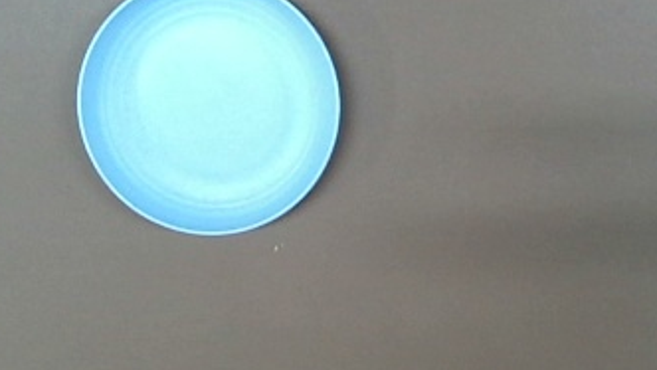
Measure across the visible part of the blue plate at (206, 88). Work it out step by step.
Physical size ≈ 19.9 cm
Opposite edges: (78, 104), (339, 104)
Size in the image = 339 - 78 = 261 px
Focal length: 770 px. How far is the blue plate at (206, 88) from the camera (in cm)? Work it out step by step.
Depth = focal length * physical size / size in the image = 770 * 19.9 / 261 = 58.7 cm
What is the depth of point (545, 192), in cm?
60.8
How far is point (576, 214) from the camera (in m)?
0.610
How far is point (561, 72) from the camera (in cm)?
59.5
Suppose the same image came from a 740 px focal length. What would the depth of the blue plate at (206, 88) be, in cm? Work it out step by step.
Depth = focal length * physical size / size in the image = 740 * 19.9 / 261 = 56.4 cm
